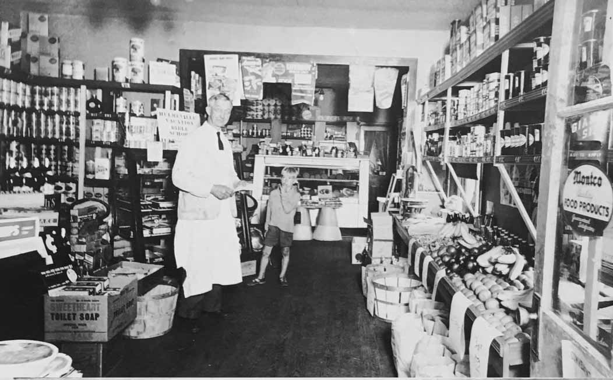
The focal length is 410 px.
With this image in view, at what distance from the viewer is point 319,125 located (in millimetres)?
10570

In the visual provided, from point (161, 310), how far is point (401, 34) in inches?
198

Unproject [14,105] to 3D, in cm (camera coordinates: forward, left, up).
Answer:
(523, 368, 107)

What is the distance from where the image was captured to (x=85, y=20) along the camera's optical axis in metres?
6.05

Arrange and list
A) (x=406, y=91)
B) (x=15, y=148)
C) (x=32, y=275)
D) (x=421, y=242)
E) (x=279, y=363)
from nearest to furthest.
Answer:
(x=32, y=275)
(x=279, y=363)
(x=421, y=242)
(x=15, y=148)
(x=406, y=91)

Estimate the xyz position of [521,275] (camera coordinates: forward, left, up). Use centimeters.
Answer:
(245, -127, -51)

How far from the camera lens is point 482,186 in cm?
450

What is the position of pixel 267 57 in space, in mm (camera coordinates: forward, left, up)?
(6164, 576, 1975)

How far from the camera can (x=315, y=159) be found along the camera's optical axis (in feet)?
27.2

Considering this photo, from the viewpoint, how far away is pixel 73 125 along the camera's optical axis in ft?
18.2

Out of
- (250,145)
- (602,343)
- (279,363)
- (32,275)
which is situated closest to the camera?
(602,343)

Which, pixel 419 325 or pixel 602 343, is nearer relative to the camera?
pixel 602 343

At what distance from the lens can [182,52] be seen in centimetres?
622

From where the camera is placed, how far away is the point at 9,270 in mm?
2119

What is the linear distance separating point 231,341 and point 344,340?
92cm

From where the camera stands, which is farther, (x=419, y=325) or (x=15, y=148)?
(x=15, y=148)

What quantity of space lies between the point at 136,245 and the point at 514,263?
3883 mm

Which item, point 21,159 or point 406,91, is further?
point 406,91

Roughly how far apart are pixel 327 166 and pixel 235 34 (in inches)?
126

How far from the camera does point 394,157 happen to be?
10.9 m

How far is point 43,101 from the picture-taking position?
541 cm

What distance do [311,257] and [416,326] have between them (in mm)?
3789

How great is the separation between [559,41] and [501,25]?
202 cm
